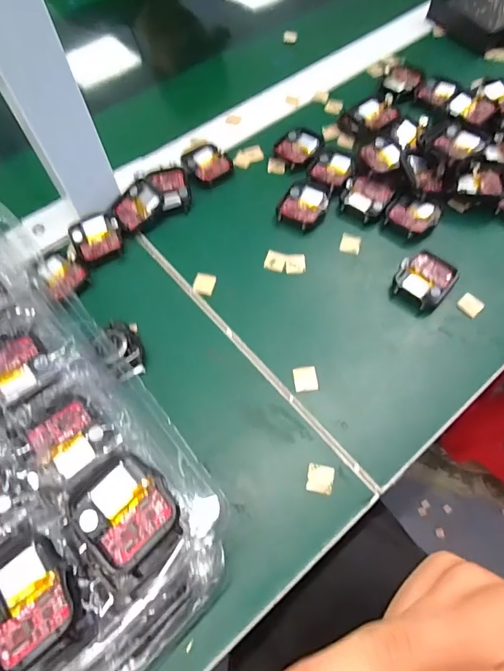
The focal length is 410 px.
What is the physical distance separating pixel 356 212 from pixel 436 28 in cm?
30.3

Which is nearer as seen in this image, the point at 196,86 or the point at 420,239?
the point at 420,239

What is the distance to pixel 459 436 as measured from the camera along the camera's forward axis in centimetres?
93.1

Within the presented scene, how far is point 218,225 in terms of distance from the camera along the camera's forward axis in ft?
1.13

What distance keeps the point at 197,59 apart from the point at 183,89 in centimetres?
9.4

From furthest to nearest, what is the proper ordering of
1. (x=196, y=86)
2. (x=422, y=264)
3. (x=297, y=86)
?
(x=196, y=86), (x=297, y=86), (x=422, y=264)

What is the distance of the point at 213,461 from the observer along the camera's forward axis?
25.4 cm

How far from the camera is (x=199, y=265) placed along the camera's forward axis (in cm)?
32.9

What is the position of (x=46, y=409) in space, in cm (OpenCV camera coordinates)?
(-10.8, 3.9, 21.7)

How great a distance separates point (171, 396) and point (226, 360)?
0.04 m

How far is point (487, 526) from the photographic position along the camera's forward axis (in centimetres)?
89.8

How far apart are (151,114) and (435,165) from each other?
3.665ft

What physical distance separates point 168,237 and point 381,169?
189 mm

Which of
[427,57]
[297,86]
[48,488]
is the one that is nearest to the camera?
[48,488]

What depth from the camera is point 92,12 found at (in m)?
0.99

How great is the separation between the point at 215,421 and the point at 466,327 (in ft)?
0.63

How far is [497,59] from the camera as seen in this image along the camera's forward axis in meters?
0.44

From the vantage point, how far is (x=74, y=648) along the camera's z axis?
0.544 ft

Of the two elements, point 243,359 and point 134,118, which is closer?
point 243,359

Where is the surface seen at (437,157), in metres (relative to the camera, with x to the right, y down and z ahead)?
(0.155, -0.149, 0.346)

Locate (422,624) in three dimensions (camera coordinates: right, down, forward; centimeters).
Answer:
(5.6, 9.4, 13.5)

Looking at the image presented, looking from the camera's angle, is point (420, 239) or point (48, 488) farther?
point (420, 239)

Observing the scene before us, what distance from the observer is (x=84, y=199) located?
330mm
